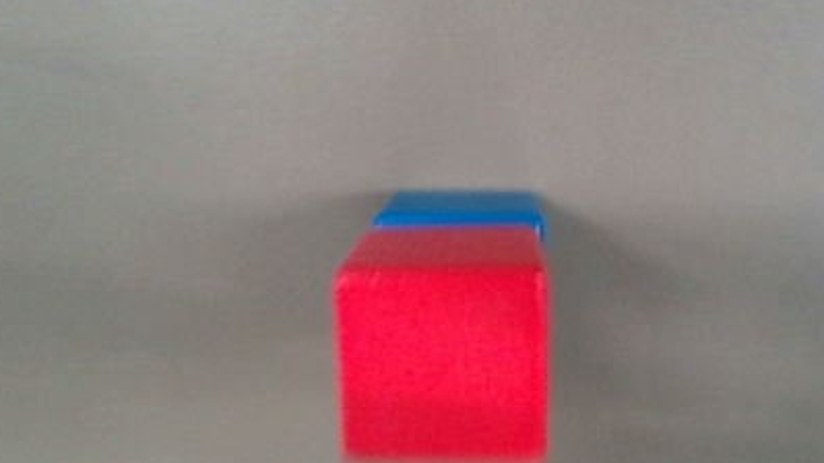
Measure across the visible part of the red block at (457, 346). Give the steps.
Physical size ≈ 4.8 cm
Edges: (337, 346), (546, 346)
Apparent size = 546 - 337 = 209 px
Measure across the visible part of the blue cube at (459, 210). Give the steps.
Physical size ≈ 5.1 cm
Edges: (385, 205), (544, 216)
Apparent size = √((544 - 385)² + (216 - 205)²) = 159 px
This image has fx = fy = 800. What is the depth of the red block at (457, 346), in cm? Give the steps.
Depth = focal length · physical size / apparent size = 800 · 4.8 / 209 = 18.4 cm
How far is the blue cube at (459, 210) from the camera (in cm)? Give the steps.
Depth = focal length · physical size / apparent size = 800 · 5.1 / 159 = 25.7 cm
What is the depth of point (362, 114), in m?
0.275
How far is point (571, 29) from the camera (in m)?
0.267
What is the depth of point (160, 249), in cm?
28.7
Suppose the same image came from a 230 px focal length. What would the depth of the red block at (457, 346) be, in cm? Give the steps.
Depth = focal length · physical size / apparent size = 230 · 4.8 / 209 = 5.3 cm
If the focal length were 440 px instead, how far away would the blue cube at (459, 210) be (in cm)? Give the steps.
Depth = focal length · physical size / apparent size = 440 · 5.1 / 159 = 14.1 cm
